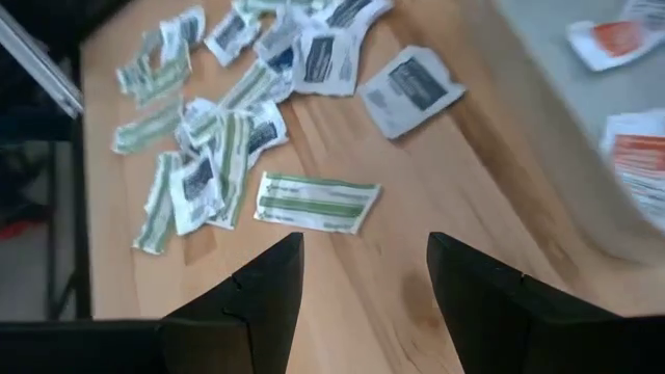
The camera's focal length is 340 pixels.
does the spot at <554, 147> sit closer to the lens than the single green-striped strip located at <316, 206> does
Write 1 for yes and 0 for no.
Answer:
1
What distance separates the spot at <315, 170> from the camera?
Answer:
Approximately 23 centimeters.
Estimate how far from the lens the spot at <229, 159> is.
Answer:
Approximately 25 centimeters.
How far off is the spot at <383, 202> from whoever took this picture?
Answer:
Approximately 20 centimeters.
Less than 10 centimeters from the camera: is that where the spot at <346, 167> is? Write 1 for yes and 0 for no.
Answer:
0
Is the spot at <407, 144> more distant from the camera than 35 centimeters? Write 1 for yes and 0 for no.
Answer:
0
